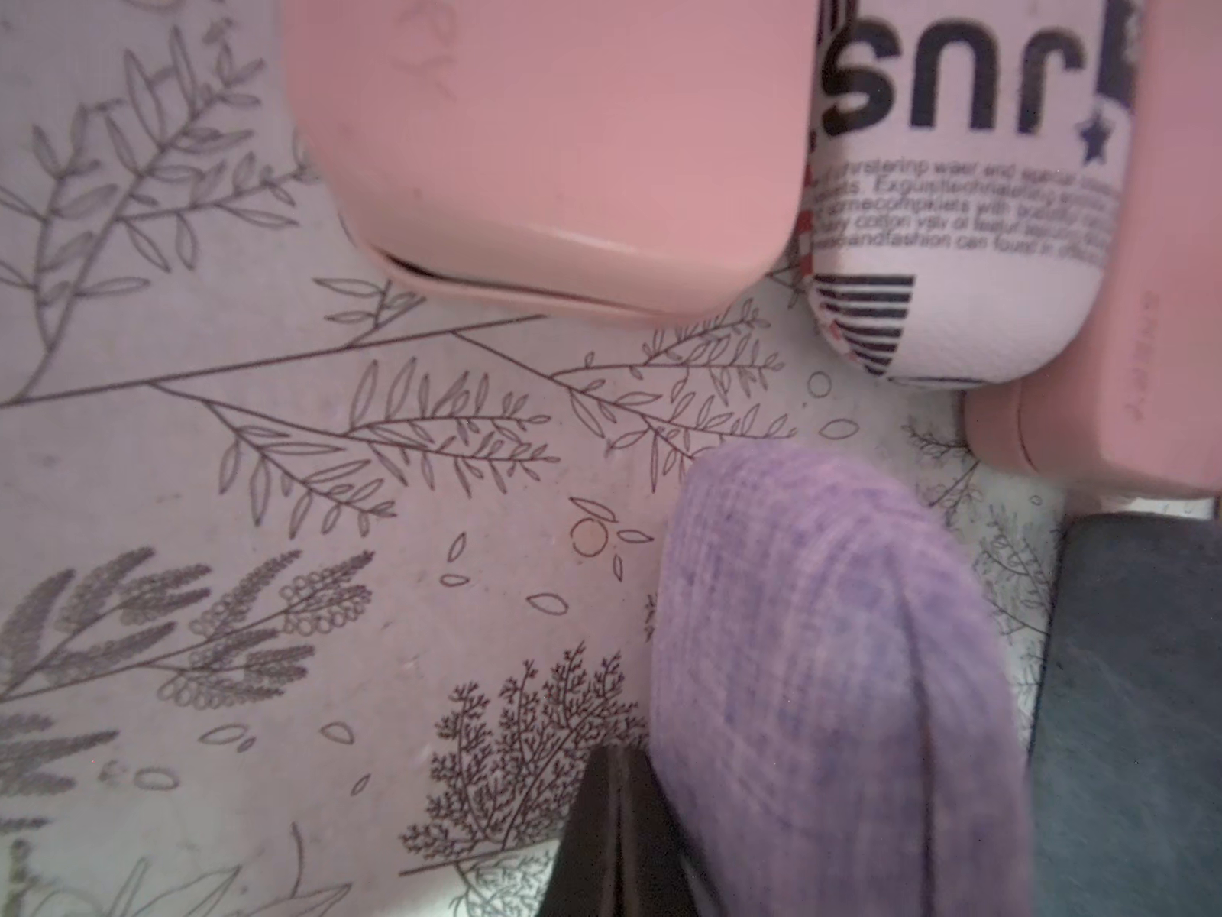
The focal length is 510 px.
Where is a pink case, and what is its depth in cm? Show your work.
Location: (556, 154)
Endpoints: (315, 161), (803, 161)
Apparent size = 803 − 315 = 488 px
Physical size ≈ 6.3 cm
Depth = focal length × physical size / apparent size = 510 × 6.3 / 488 = 6.6 cm
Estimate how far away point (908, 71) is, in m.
0.083
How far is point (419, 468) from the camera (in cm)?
8.8
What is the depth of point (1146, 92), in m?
0.102
